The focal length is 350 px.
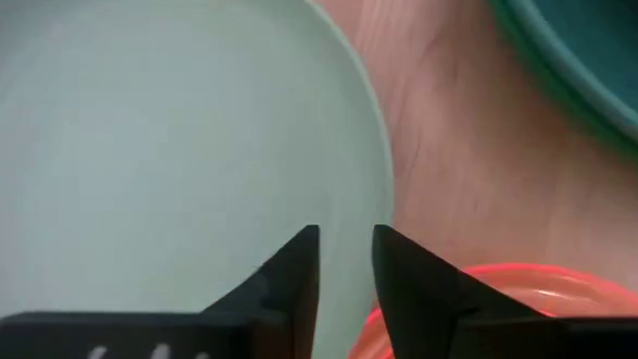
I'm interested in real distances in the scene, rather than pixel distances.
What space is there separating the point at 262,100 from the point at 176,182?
2.03 inches

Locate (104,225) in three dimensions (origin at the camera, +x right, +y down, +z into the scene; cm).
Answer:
(-9.5, 2.0, 15.3)

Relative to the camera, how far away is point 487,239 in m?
0.14

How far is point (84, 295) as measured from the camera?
151 millimetres

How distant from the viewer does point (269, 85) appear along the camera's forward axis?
152 millimetres

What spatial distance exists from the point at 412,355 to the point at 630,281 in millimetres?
114

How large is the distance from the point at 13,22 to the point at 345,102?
154 millimetres

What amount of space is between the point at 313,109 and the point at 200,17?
0.07 meters

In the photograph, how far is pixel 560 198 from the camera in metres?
0.14

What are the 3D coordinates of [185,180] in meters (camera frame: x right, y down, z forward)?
(-0.058, 0.000, 0.152)

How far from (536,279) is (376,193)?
0.07 meters

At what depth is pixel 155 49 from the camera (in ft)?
0.53

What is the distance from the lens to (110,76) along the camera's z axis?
0.529 ft

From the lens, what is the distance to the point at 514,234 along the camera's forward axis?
0.14 meters

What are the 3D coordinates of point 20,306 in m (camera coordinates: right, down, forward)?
(-0.134, 0.057, 0.154)

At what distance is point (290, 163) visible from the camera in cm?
14.7

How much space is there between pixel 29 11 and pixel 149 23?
5.3 cm

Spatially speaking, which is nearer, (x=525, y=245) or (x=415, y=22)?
(x=525, y=245)

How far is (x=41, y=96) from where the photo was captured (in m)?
0.16

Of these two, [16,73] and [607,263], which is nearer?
[607,263]

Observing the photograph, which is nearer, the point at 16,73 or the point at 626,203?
the point at 626,203
